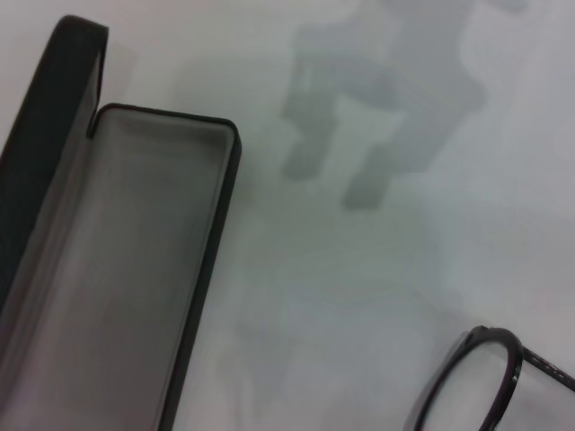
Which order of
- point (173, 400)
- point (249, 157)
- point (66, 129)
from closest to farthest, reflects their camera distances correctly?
1. point (66, 129)
2. point (173, 400)
3. point (249, 157)

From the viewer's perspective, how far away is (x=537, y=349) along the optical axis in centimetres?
20.9

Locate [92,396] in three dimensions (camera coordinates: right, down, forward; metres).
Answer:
(-0.072, 0.068, 0.212)

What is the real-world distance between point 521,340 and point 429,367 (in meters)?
0.04

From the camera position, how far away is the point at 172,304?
0.22 m

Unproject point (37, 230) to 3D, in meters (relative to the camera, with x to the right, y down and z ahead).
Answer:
(-0.081, 0.004, 0.182)

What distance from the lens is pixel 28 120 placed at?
0.570ft

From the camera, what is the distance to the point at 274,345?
0.712 feet

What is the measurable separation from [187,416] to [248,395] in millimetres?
24

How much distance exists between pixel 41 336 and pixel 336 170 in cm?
14.0

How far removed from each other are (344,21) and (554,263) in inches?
5.76

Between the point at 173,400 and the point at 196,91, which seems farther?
the point at 196,91

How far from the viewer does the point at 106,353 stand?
0.22 meters

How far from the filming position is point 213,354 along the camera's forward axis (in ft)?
0.71

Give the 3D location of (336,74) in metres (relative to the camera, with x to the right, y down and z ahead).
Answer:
(0.026, -0.068, 0.258)

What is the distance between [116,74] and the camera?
265mm

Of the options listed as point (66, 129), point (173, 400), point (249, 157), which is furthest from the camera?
point (249, 157)

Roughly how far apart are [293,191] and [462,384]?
0.336 feet

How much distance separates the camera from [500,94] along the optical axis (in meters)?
0.25

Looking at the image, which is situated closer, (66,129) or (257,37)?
(66,129)

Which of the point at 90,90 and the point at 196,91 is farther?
the point at 196,91

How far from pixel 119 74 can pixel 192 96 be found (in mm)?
39

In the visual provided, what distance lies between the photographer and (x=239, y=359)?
216mm
